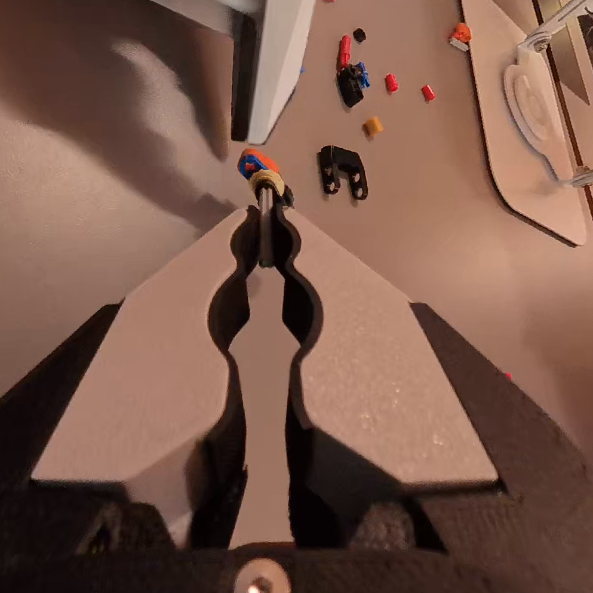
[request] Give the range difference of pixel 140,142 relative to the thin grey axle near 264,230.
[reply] 3.2 centimetres
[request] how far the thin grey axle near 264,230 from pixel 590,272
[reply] 41.9 centimetres
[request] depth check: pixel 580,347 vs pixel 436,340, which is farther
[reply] Pixel 580,347
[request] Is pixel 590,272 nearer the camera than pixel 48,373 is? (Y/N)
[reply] N
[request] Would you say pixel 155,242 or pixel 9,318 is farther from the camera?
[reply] Pixel 155,242
